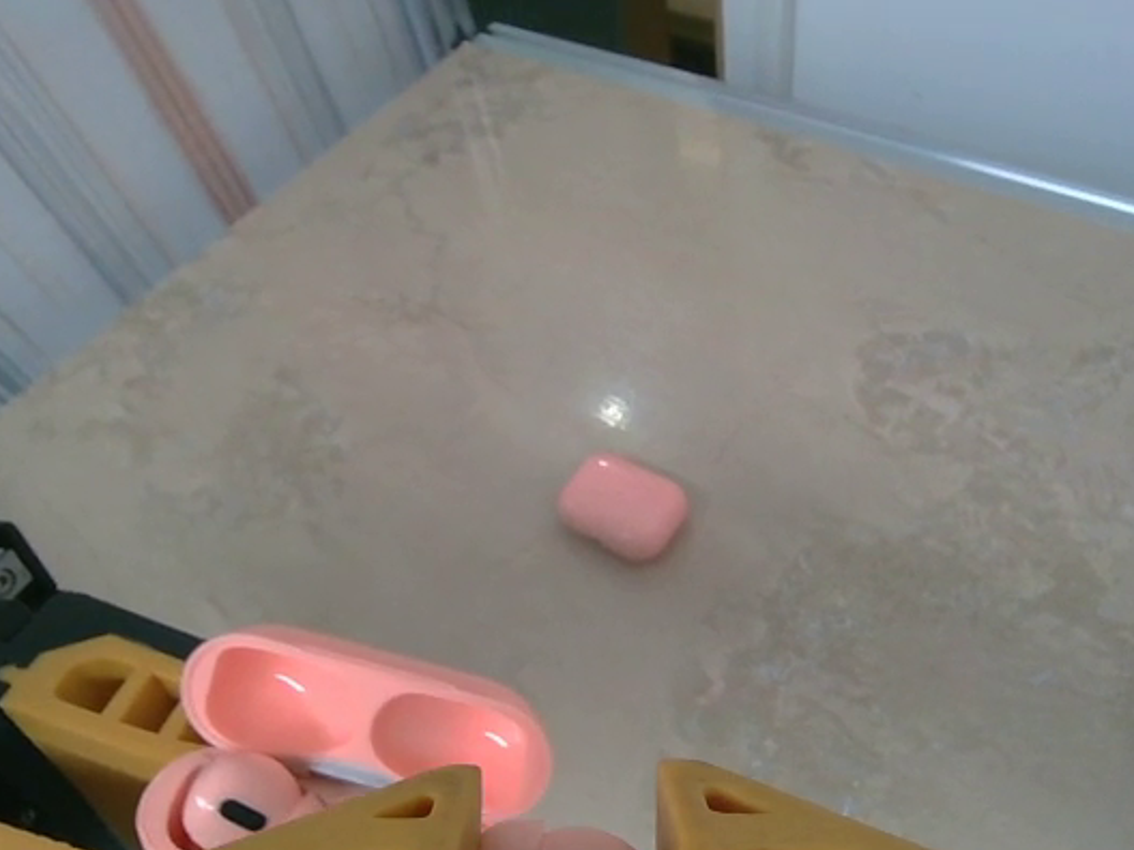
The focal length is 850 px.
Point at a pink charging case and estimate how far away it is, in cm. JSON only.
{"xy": [344, 709], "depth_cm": 13.4}
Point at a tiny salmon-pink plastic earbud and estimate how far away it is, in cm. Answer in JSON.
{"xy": [243, 793], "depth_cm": 12.4}
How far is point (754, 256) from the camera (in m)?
0.511
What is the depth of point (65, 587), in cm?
47.0
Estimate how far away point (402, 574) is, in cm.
43.2
